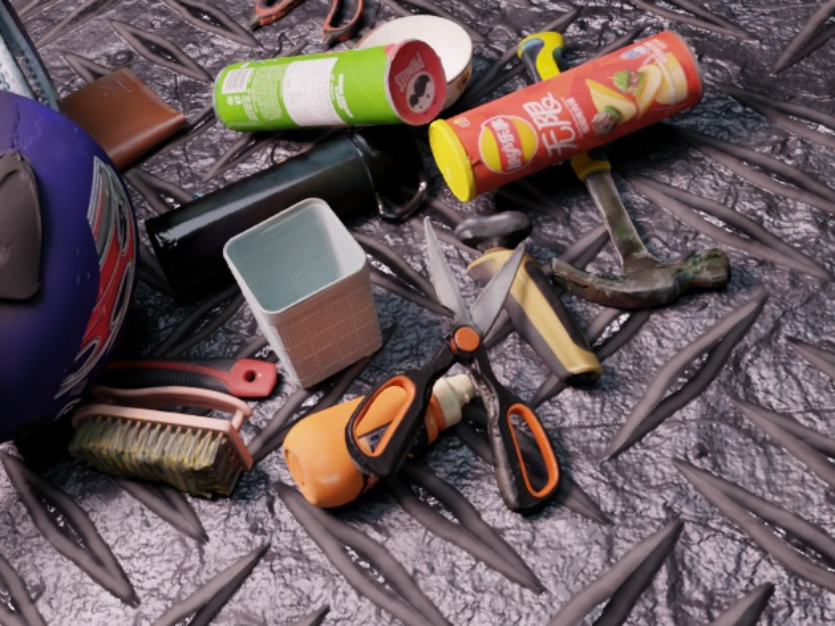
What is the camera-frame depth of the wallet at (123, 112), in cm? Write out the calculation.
Edges: (91, 81), (154, 148)
Real size across the line of sight ≈ 9.2 cm
Size in pixels = √((154 − 91)² + (148 − 81)²) = 92 px
Focal length ≈ 1220 px
Distance from the camera = focal length × real size ÷ size in pixels = 1220 × 9.2 ÷ 92 = 122.0 cm
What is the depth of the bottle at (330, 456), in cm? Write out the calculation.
Edges: (290, 475), (473, 383)
Real size across the line of sight ≈ 14.9 cm
Size in pixels = √((473 − 290)² + (475 − 383)²) = 205 px
Distance from the camera = focal length × real size ÷ size in pixels = 1220 × 14.9 ÷ 205 = 88.7 cm
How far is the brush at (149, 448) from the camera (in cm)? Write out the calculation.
Edges: (72, 424), (252, 454)
Real size across the line of sight ≈ 14.0 cm
Size in pixels = √((252 − 72)² + (454 − 424)²) = 182 px
Distance from the camera = focal length × real size ÷ size in pixels = 1220 × 14.0 ÷ 182 = 93.8 cm
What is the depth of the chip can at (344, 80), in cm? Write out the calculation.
Edges: (213, 92), (447, 81)
Real size across the line of sight ≈ 20.8 cm
Size in pixels = √((447 − 213)² + (92 − 81)²) = 234 px
Distance from the camera = focal length × real size ÷ size in pixels = 1220 × 20.8 ÷ 234 = 108.4 cm
